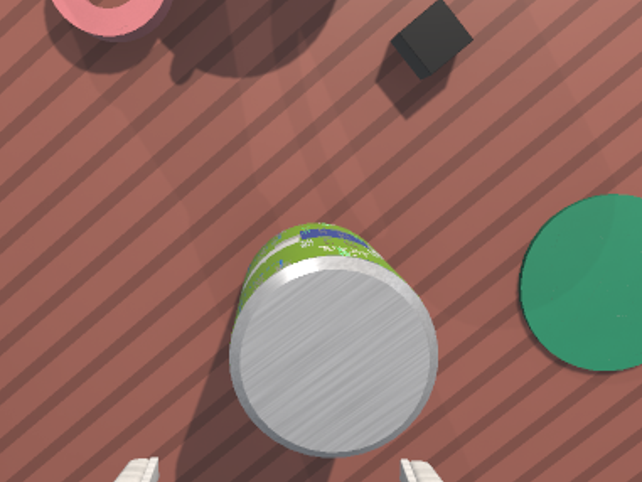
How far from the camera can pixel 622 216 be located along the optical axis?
0.346 meters

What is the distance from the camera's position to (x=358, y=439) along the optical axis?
241 mm

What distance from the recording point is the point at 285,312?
23.3cm

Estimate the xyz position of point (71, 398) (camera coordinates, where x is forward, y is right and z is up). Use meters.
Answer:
(0.344, -0.130, -0.082)

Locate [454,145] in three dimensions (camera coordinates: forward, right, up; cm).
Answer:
(34.0, 6.5, 4.7)

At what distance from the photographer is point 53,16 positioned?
31.8cm

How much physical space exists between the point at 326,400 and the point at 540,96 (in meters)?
0.192

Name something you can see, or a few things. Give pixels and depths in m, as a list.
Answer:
- coaster (610,282): 0.351 m
- cube (432,39): 0.308 m
- can (331,344): 0.236 m

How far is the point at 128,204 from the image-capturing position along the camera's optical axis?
0.333 meters

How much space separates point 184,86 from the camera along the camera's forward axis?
327 mm

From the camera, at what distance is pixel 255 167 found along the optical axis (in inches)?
13.18

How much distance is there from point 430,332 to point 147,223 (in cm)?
16.2

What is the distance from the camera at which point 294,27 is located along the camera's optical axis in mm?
327
